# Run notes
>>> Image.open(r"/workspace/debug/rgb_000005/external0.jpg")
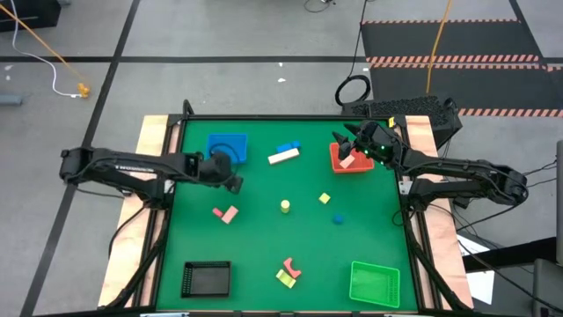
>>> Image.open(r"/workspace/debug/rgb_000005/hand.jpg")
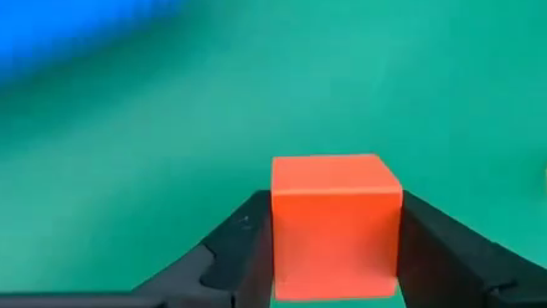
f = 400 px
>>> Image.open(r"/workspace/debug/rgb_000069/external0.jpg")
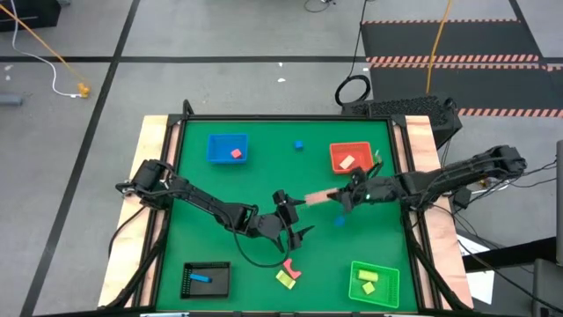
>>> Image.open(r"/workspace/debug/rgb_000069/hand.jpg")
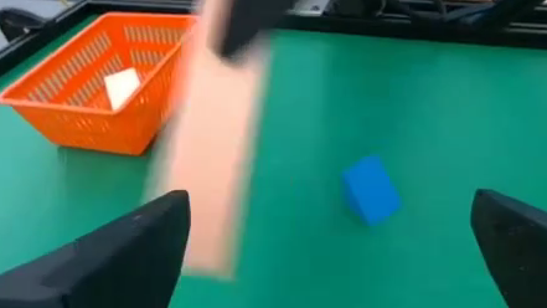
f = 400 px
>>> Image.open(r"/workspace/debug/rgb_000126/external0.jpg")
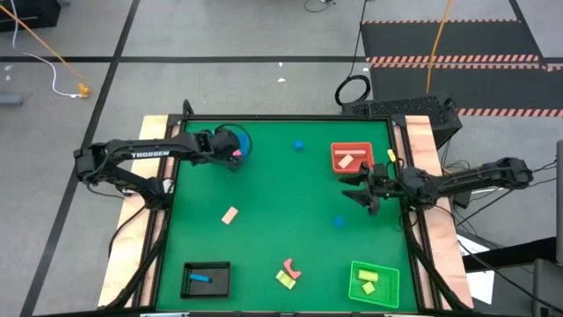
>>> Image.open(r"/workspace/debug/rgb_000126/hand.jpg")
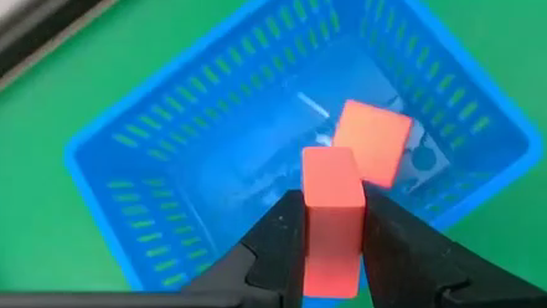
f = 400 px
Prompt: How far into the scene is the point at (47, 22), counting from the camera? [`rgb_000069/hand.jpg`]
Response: 49.7 centimetres

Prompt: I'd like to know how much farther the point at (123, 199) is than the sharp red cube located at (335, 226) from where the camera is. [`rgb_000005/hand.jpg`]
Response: 8.2 centimetres

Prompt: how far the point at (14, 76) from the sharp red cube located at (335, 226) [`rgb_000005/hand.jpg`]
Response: 15.1 centimetres

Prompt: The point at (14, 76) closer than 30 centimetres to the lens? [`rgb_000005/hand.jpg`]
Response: Yes

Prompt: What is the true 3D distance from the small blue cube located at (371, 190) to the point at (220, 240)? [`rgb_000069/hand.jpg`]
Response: 14.6 centimetres

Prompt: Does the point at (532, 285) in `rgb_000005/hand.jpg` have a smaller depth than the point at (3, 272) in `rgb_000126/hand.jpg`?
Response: Yes

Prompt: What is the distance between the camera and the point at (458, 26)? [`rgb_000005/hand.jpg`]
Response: 23.4 centimetres

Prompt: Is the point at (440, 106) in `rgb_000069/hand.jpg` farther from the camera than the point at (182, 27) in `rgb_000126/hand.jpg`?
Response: Yes

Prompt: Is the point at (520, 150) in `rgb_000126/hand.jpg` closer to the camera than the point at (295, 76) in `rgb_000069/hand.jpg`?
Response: Yes

